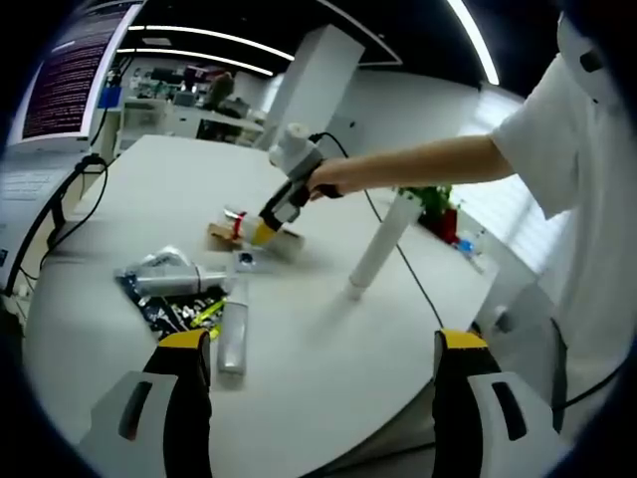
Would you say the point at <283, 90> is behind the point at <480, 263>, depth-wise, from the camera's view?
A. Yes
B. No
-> A
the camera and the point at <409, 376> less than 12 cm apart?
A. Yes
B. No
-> B
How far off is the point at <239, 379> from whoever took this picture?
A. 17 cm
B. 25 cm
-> A
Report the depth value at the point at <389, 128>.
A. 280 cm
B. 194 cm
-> A
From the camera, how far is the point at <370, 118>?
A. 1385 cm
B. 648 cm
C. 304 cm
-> C
